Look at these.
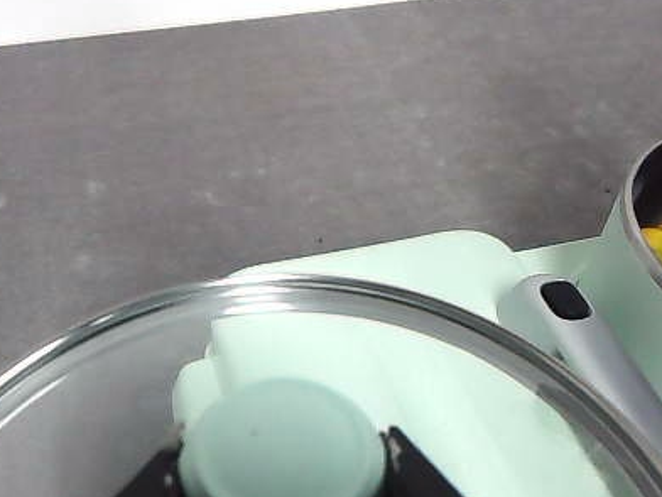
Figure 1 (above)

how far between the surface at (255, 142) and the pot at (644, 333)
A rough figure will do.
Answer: 13 in
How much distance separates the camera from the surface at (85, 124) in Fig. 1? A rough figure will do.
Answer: 23 in
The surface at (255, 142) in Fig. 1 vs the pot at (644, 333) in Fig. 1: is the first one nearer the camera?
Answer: no
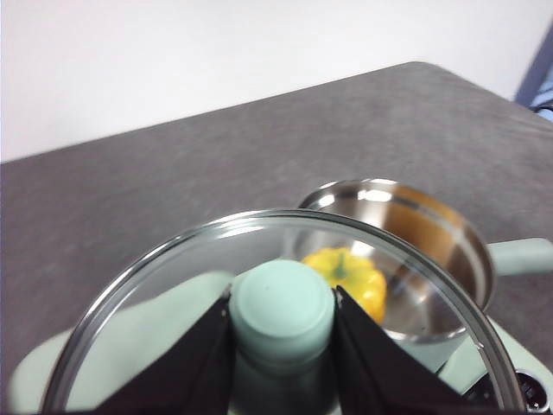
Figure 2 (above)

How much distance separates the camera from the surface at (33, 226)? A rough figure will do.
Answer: 19 in
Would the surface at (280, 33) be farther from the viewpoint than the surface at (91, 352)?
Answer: yes
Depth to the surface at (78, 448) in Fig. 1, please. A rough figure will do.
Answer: 7 in
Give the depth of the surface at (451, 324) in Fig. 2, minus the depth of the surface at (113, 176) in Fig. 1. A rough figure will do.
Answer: -15 in
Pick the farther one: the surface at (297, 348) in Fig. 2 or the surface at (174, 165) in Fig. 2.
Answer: the surface at (174, 165) in Fig. 2
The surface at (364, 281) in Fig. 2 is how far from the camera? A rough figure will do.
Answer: 7 in
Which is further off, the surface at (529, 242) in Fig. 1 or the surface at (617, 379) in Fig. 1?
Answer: the surface at (529, 242) in Fig. 1
